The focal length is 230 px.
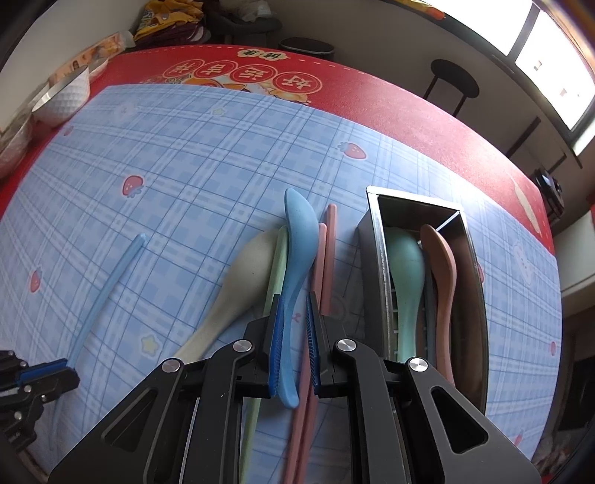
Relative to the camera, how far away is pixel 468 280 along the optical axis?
13.8cm

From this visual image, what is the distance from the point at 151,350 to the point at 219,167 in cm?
16.1

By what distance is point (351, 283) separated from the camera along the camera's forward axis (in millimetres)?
162

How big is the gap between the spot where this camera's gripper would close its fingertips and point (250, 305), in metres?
0.03

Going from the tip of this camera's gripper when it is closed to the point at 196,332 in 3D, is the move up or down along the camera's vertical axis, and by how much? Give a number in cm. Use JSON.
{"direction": "down", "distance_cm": 1.8}

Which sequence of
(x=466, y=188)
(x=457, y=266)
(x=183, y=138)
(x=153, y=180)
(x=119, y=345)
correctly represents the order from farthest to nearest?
(x=466, y=188)
(x=183, y=138)
(x=153, y=180)
(x=457, y=266)
(x=119, y=345)

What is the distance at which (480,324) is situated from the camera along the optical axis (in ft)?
0.39

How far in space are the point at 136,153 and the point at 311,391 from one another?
10.71 inches

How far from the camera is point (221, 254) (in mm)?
160

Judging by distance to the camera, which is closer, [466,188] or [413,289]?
[413,289]

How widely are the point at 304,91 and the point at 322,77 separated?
0.07m

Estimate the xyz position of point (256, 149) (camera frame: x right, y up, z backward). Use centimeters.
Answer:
(-3.5, 9.3, -20.5)

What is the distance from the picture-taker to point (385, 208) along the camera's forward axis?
15.9cm

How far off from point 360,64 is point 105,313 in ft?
3.97

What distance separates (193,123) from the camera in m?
0.21

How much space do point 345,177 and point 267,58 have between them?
31.0cm

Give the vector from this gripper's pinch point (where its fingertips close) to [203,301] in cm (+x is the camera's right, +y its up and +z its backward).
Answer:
(-6.2, 0.0, -1.6)

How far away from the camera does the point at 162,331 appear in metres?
0.13

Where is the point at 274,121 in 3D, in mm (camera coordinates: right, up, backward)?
(-21, 138, -225)

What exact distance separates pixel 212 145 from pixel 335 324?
19.8 centimetres

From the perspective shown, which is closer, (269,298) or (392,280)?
(269,298)

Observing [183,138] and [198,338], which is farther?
[183,138]

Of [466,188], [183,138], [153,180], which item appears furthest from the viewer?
[466,188]

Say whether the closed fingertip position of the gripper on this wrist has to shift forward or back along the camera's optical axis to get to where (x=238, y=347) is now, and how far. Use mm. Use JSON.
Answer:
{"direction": "back", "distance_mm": 53}

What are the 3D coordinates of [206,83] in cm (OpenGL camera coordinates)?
(-12.7, 23.8, -25.5)

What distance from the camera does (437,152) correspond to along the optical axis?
0.25 metres

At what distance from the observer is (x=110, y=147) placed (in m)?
0.19
